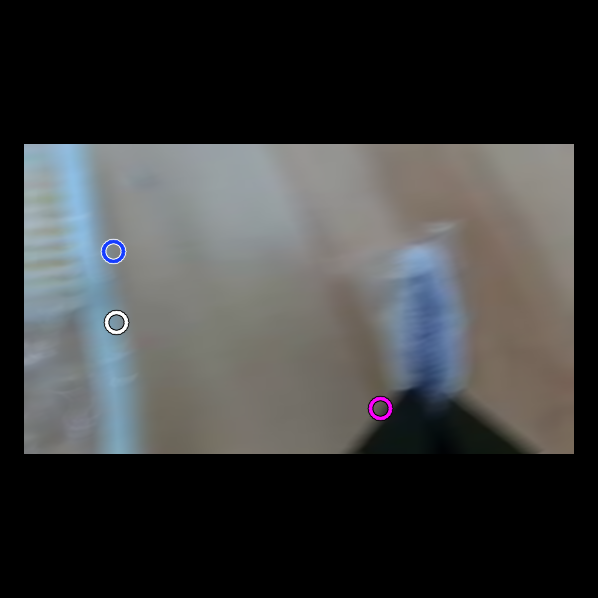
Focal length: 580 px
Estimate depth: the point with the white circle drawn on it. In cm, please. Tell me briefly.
Depth: 11.4 centimeters.

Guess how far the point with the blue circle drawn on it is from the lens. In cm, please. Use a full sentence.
The camera is 11.4 centimeters from the point with the blue circle drawn on it.

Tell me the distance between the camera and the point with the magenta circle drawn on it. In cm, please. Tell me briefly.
That's 11.7 centimeters.

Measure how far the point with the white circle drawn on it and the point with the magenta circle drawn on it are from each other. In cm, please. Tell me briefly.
Somewhere around 5.4 centimeters.

